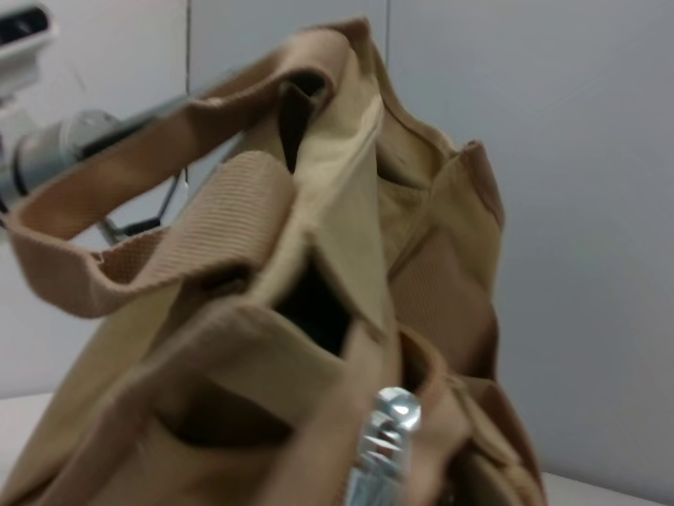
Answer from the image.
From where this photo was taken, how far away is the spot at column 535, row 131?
637 mm
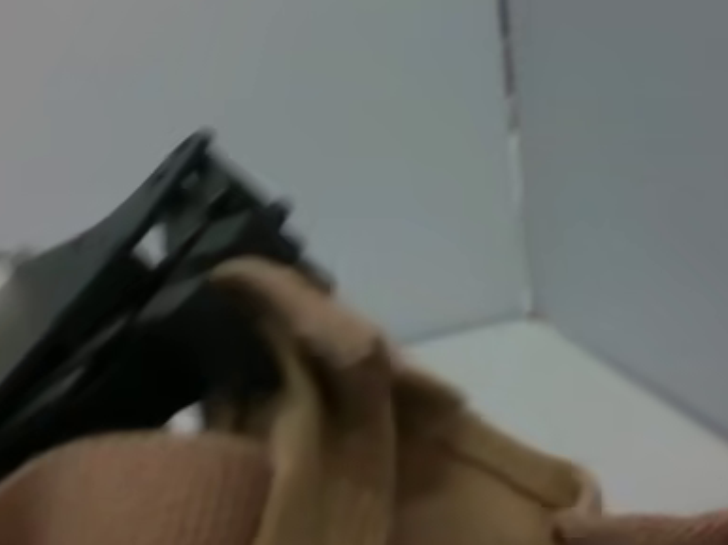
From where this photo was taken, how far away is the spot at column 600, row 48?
749 mm
